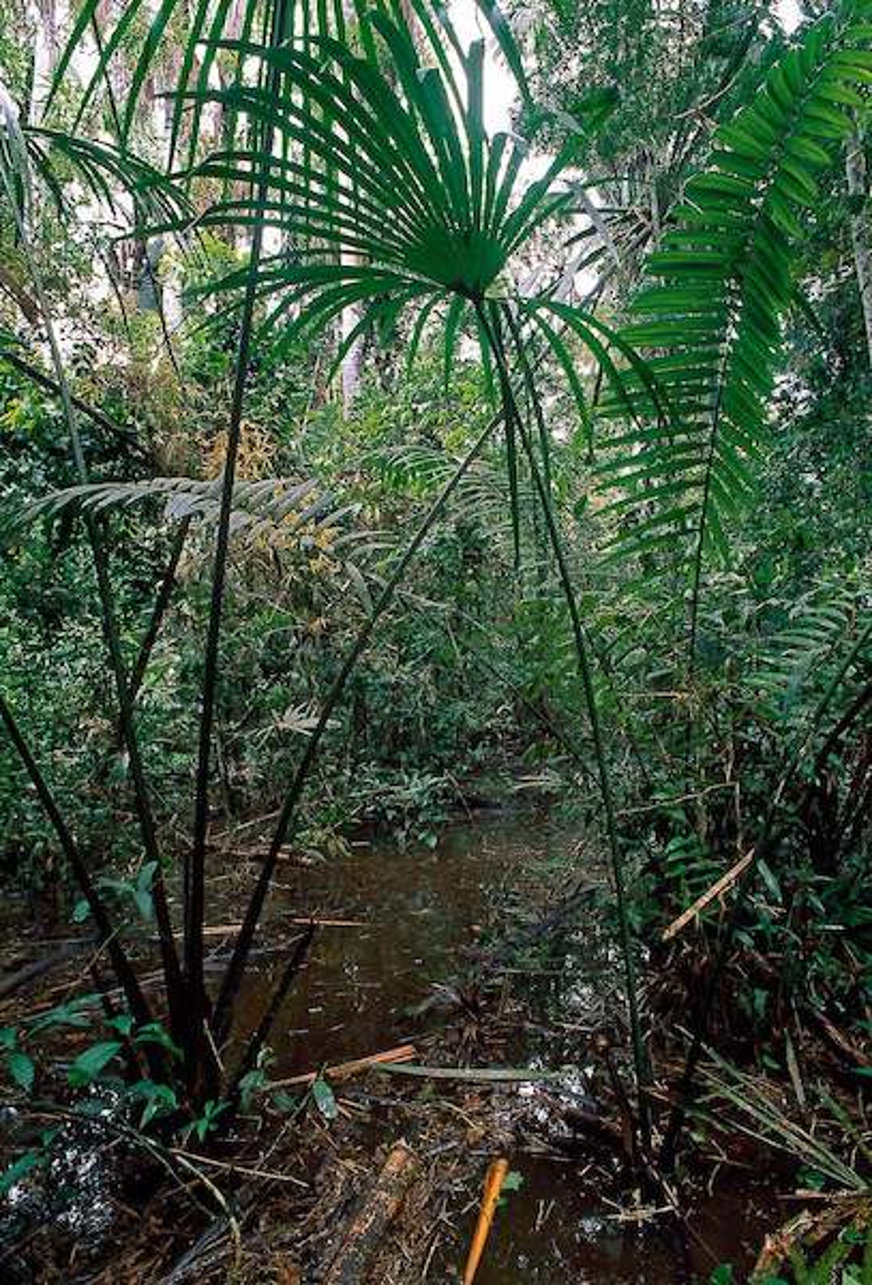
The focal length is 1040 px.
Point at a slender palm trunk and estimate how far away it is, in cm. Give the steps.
Location: (590, 705)
Endpoints: (493, 307), (648, 1149)
Size in the image = √((648 − 493)² + (1149 − 307)²) = 856 px
Real size ≈ 216.1 cm
Depth = focal length × real size ÷ size in the image = 1040 × 216.1 ÷ 856 = 262.6 cm
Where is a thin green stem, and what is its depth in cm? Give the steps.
Location: (318, 742)
Endpoints: (215, 1033), (498, 416)
Size in the image = √((498 − 215)² + (1033 − 416)²) = 679 px
Real size ≈ 195.9 cm
Depth = focal length × real size ÷ size in the image = 1040 × 195.9 ÷ 679 = 300.1 cm
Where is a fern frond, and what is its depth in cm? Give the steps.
Location: (198, 504)
Endpoints: (18, 512), (343, 512)
Size in the image = 343 − 18 = 325 px
Real size ≈ 95.9 cm
Depth = focal length × real size ÷ size in the image = 1040 × 95.9 ÷ 325 = 306.9 cm
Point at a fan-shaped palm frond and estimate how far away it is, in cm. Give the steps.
Location: (380, 187)
Endpoints: (208, 97), (530, 234)
Size in the image = √((530 − 208)² + (234 − 97)²) = 350 px
Real size ≈ 76.9 cm
Depth = focal length × real size ÷ size in the image = 1040 × 76.9 ÷ 350 = 228.5 cm
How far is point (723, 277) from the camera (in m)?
2.836
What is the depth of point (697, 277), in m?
2.863
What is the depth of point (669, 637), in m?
3.577
